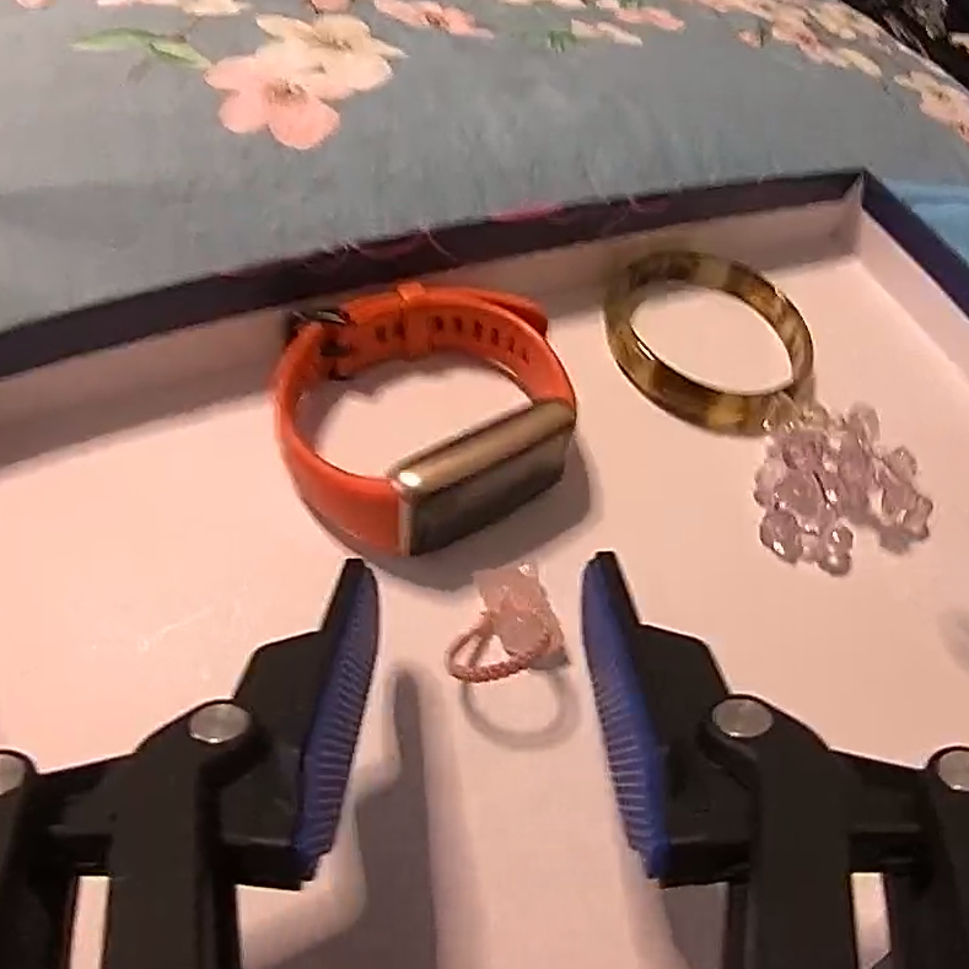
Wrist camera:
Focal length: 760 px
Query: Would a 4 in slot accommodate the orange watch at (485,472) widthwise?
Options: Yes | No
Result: Yes
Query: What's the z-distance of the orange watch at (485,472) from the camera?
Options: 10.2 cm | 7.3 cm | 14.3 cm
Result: 14.3 cm
